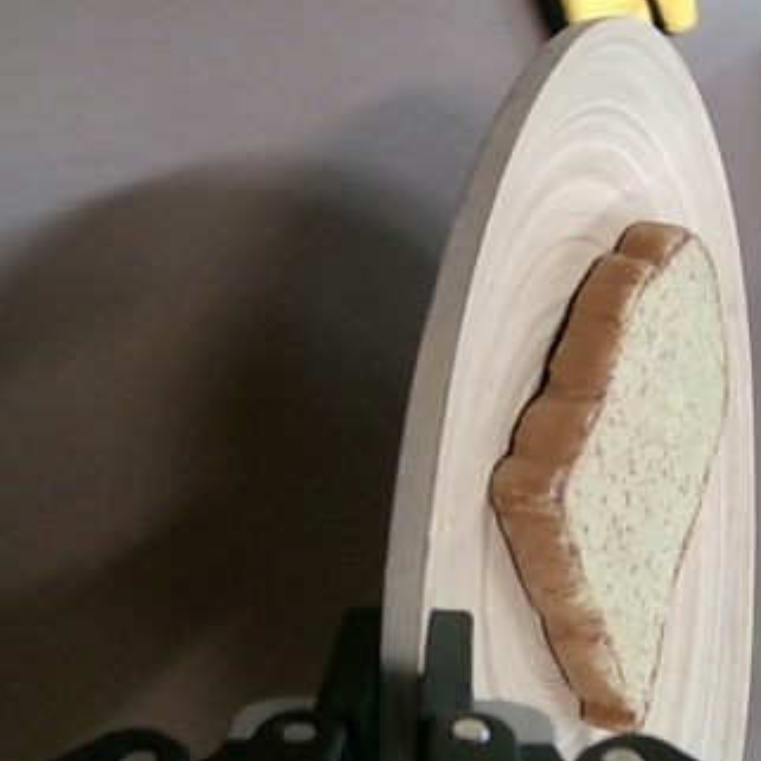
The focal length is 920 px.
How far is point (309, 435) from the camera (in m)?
0.274
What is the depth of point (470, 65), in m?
0.367
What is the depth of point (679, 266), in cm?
27.3
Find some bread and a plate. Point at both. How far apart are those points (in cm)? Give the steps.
Bread: pixel (657, 435), depth ≈ 27.1 cm
Plate: pixel (577, 247), depth ≈ 24.8 cm
Offset in the image plane ≈ 5.9 cm
Depth offset = 27.1 − 24.8 = 2.3 cm
Total distance = √(offset in the image plane² + depth offset²) = √(5.9² + 2.3²) = 6.3 cm
